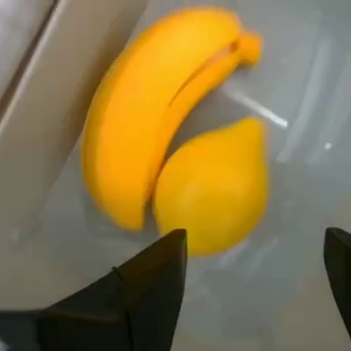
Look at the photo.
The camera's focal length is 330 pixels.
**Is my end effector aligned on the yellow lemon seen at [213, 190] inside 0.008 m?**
no

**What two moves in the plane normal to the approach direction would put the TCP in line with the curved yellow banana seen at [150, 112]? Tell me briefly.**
About 0.035 m to the left and 0.039 m up.

